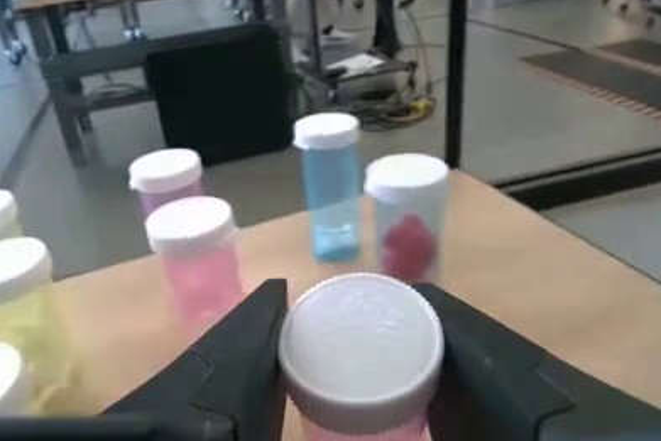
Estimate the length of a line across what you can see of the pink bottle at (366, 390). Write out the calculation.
Physical size ≈ 2.2 cm
Edges: (288, 390), (435, 390)
Size in pixels = 435 - 288 = 147 px
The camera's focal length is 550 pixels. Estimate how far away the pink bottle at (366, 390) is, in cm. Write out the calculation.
Depth = focal length · physical size / size in pixels = 550 · 2.2 / 147 = 8.2 cm
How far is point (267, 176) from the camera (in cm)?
242.2
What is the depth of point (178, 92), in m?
2.407
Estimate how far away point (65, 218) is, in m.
2.224
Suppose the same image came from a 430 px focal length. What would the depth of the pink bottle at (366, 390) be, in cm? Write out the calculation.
Depth = focal length · physical size / size in pixels = 430 · 2.2 / 147 = 6.4 cm
